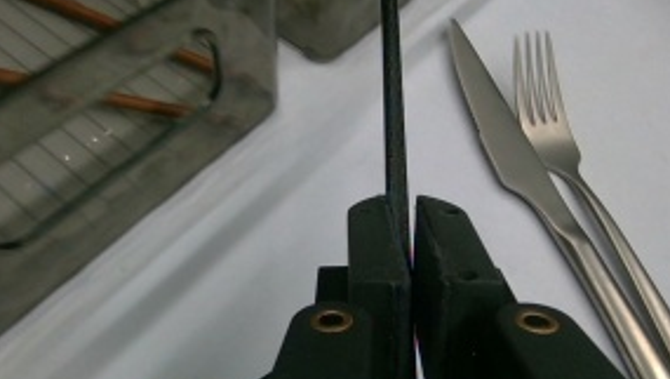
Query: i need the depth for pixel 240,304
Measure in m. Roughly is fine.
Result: 0.17 metres
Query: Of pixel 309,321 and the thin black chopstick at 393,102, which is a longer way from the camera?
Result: the thin black chopstick at 393,102
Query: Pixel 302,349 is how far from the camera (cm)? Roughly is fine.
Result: 6 centimetres
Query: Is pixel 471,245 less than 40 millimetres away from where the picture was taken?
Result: nope
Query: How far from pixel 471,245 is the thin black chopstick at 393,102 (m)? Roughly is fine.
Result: 0.06 metres
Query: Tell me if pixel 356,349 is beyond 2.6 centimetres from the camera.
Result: yep
